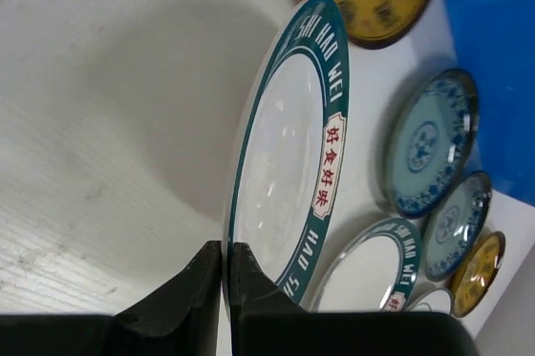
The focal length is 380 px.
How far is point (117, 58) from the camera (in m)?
0.187
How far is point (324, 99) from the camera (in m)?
0.215
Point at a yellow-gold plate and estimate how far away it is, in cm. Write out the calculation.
Pixel: (469, 294)
Edges: (454, 308), (503, 234)
Size in pixels = sqrt((503 - 454)**2 + (308 - 234)**2) = 89 px
True size ~ 14.5 cm
Distance = focal length * true size / size in pixels = 380 * 14.5 / 89 = 61.9 cm
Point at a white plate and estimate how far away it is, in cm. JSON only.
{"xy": [358, 283], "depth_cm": 39.7}
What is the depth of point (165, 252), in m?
0.243
